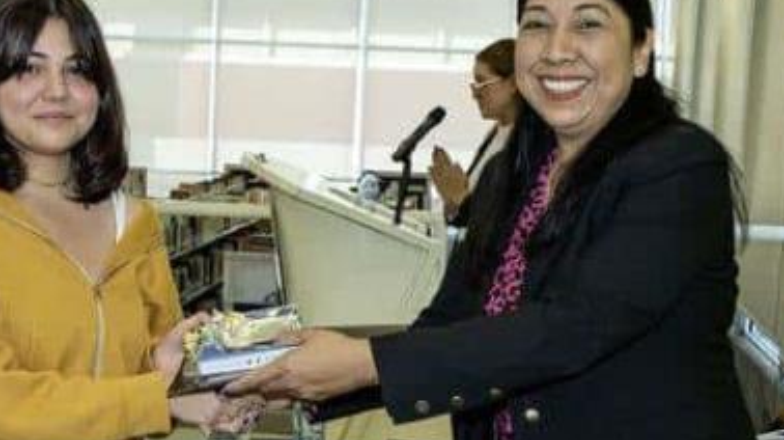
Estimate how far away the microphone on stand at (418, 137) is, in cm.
474.4
